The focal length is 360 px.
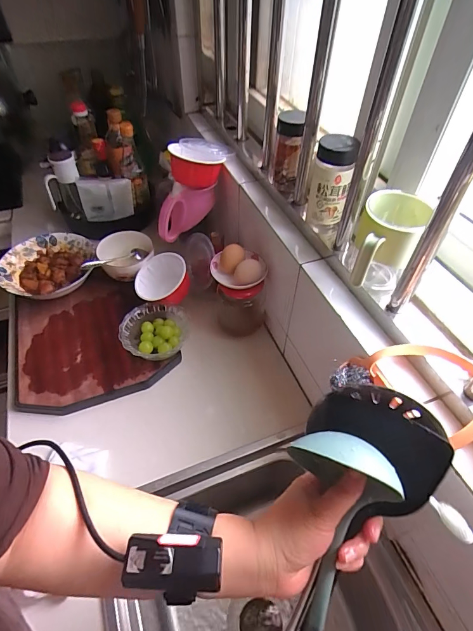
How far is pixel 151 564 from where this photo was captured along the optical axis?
25.3 cm

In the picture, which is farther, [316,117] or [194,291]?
[194,291]

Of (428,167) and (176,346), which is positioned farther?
(176,346)

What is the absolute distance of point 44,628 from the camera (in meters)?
0.455

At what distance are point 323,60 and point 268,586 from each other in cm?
57.4

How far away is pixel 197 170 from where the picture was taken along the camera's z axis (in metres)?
0.707

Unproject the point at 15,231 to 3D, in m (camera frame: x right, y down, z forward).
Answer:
(-0.692, -0.263, 1.137)

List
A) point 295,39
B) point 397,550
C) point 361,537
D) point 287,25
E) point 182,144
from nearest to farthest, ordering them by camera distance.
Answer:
point 361,537
point 397,550
point 287,25
point 295,39
point 182,144

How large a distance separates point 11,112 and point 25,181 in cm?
19.3

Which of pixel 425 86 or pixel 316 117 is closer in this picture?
pixel 425 86

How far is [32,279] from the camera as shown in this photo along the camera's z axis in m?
0.787

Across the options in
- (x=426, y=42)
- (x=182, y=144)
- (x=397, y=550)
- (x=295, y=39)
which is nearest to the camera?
(x=426, y=42)

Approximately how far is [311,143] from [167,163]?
1.554 feet

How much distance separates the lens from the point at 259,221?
0.735 m

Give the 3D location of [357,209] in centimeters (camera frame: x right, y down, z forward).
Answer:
(16.4, -14.3, 49.0)

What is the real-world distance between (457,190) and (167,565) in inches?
15.38

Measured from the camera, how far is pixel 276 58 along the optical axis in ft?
1.974

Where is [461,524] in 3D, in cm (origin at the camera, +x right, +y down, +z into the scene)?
(19.3, 17.8, 31.1)

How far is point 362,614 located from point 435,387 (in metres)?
0.485

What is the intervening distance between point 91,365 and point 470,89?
683mm

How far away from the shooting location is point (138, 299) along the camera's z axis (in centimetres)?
74.9

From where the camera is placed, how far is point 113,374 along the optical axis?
0.667 m

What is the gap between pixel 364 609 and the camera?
2.052ft
